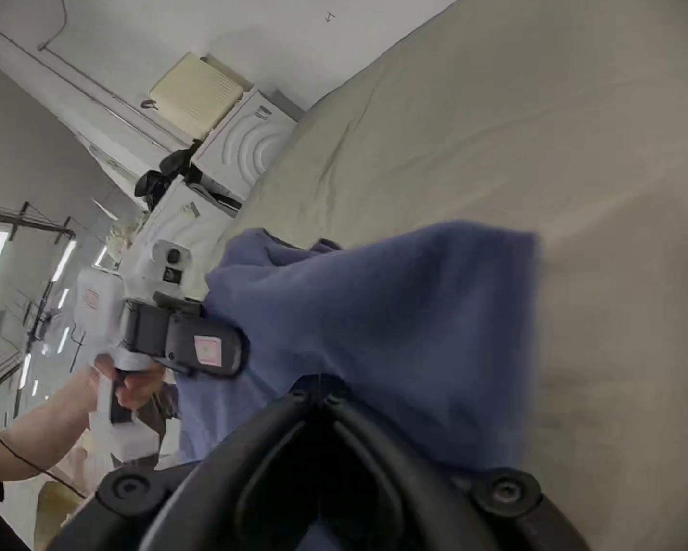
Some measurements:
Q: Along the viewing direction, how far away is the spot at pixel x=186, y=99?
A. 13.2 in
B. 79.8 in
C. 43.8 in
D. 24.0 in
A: C
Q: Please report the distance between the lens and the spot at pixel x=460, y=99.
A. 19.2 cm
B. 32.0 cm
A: A
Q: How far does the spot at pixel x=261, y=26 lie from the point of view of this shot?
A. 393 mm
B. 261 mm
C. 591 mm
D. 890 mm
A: D
